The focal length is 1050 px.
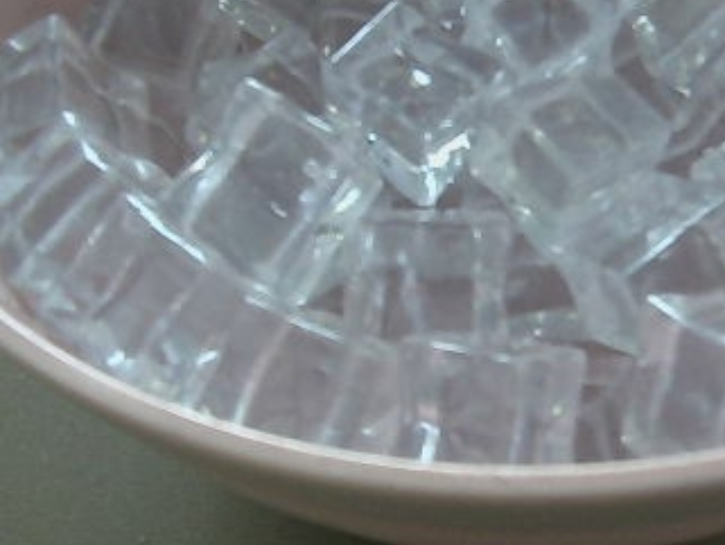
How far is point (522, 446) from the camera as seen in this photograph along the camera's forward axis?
0.462ft

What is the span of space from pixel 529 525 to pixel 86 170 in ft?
0.279

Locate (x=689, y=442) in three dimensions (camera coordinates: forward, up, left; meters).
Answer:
(0.137, -0.023, -0.044)

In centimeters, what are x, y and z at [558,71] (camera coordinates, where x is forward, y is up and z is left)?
(17.6, 3.4, -3.3)

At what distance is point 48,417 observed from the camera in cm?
22.3

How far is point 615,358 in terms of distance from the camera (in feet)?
0.497

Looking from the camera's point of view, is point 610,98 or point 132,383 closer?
point 132,383

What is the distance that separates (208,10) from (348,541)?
0.102 m

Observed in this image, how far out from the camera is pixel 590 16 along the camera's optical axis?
185 millimetres

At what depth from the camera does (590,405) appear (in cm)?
14.8

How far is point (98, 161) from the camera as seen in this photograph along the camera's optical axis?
0.159m

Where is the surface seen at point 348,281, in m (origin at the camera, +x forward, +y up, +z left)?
(0.161, -0.001, 0.002)

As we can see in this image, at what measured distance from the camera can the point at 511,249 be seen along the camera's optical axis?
163 mm

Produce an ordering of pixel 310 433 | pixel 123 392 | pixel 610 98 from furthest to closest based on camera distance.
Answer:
pixel 610 98 → pixel 310 433 → pixel 123 392

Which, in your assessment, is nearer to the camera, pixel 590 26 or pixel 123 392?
pixel 123 392

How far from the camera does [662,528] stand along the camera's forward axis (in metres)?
0.119

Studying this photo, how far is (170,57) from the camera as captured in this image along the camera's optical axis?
0.637 ft

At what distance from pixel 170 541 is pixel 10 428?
0.044m

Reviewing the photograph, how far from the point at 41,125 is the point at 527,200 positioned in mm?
76

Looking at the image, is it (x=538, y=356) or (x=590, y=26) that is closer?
(x=538, y=356)

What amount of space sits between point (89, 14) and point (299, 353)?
0.086 m

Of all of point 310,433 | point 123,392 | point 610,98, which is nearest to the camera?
point 123,392
